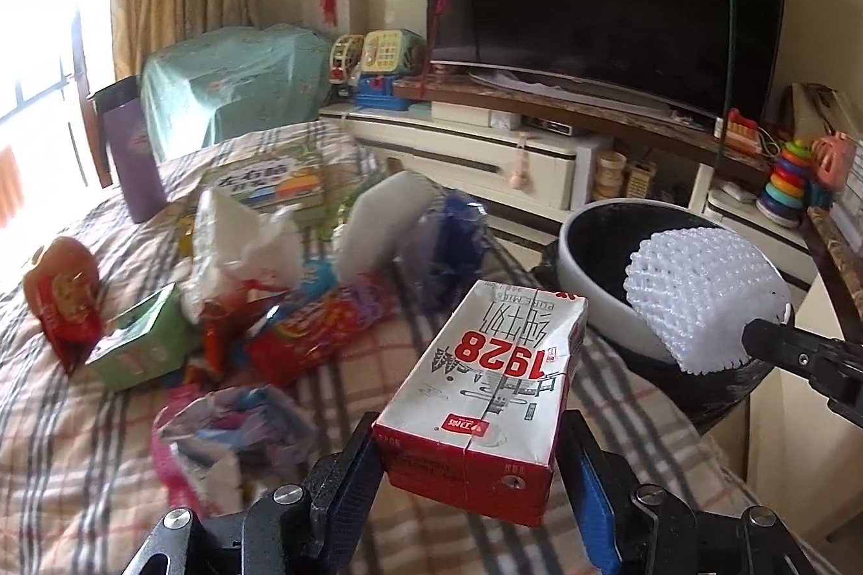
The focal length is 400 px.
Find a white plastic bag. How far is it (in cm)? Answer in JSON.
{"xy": [245, 250], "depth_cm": 18.4}
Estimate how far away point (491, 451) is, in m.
0.090
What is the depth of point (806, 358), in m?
0.124
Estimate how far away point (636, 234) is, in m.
0.368
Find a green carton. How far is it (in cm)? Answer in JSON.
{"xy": [152, 338], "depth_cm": 17.5}
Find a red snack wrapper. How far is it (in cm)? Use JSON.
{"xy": [295, 344], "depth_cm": 20.4}
